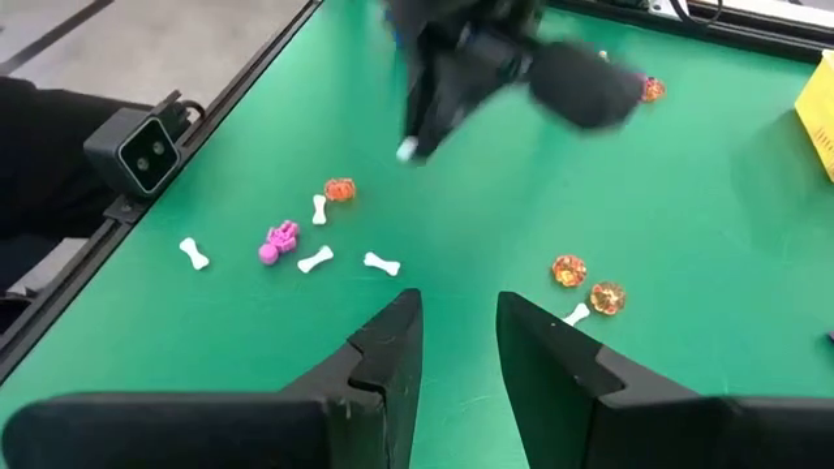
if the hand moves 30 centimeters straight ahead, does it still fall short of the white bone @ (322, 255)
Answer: no
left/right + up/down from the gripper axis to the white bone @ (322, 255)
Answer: 8.4 centimeters left / 6.5 centimeters down
